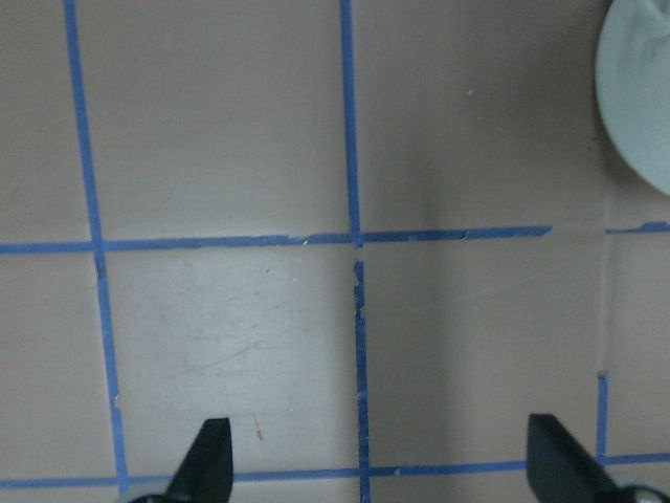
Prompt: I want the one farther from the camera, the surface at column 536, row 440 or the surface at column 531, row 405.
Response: the surface at column 531, row 405

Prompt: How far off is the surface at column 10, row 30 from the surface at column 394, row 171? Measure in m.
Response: around 0.353m

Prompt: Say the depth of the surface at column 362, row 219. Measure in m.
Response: around 0.447m

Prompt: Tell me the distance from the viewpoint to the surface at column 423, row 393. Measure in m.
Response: around 0.472m

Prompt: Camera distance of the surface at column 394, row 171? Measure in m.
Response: around 0.442m

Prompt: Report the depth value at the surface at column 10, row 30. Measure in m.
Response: around 0.415m

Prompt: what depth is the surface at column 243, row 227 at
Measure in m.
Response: around 0.445m

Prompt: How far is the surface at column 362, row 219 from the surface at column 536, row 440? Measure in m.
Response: around 0.321m

